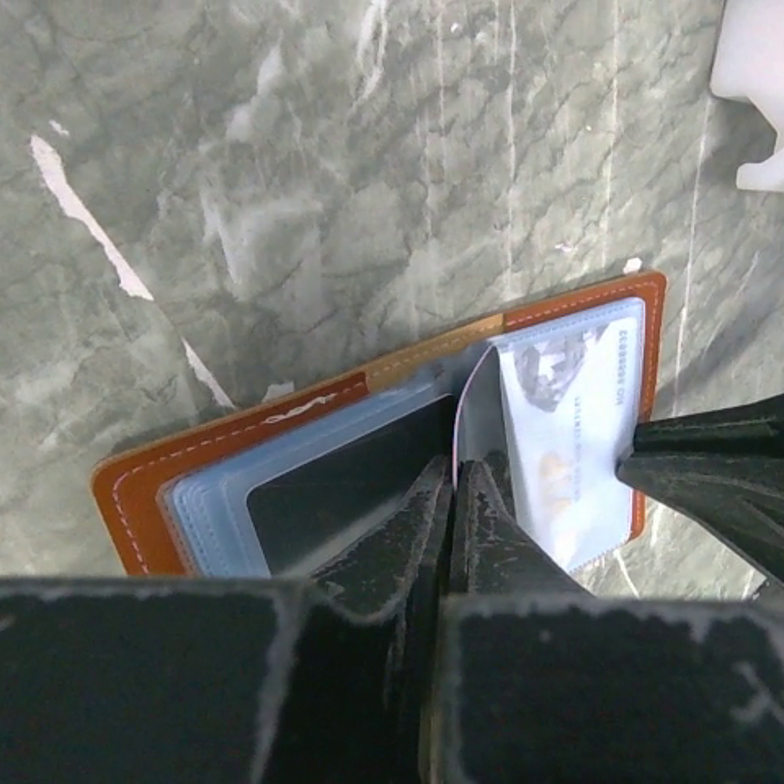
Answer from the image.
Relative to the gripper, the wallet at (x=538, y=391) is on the right.
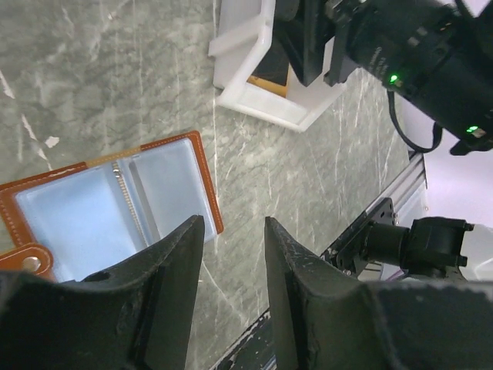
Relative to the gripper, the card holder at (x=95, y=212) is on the left.
